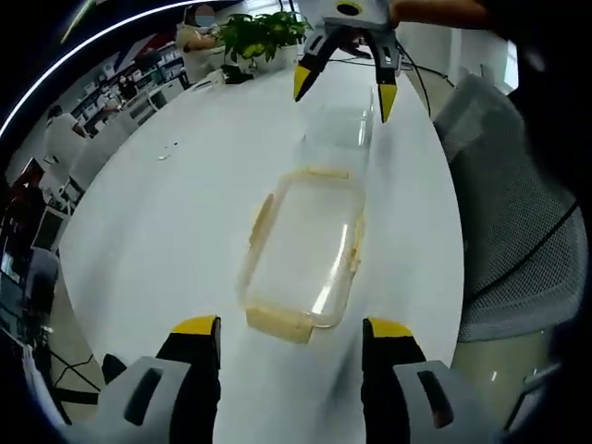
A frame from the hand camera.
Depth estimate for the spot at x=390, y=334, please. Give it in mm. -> 82 millimetres
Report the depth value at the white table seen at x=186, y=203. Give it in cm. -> 27.1 centimetres
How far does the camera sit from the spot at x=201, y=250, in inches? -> 8.8 inches
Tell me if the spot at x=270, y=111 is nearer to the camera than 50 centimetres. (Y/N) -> Y
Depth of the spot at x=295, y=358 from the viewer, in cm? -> 15.0 centimetres
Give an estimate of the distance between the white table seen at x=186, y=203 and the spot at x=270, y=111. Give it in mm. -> 278 millimetres
